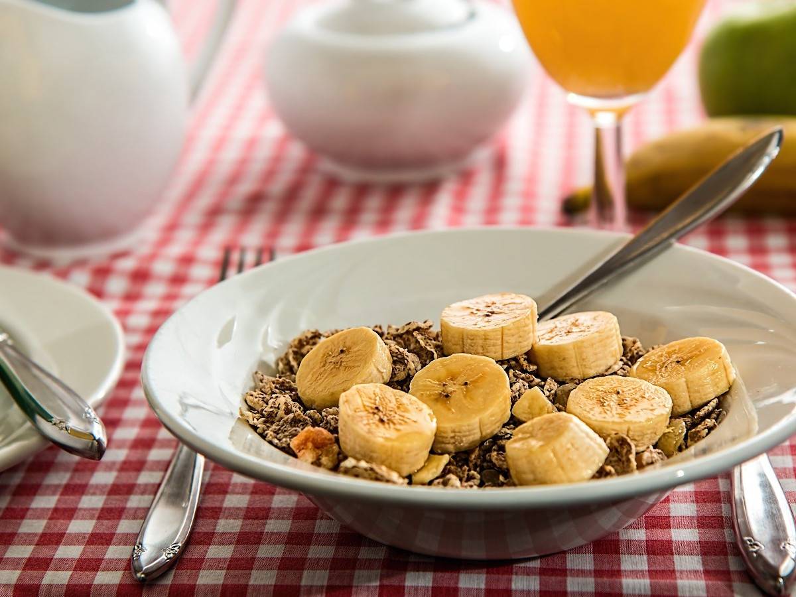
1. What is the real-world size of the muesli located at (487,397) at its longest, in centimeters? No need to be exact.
15
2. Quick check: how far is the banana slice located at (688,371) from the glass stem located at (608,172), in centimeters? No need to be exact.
20
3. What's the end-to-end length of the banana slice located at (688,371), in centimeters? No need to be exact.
3
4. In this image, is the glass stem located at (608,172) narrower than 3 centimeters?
yes
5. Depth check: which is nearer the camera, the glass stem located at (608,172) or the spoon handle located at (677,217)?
spoon handle
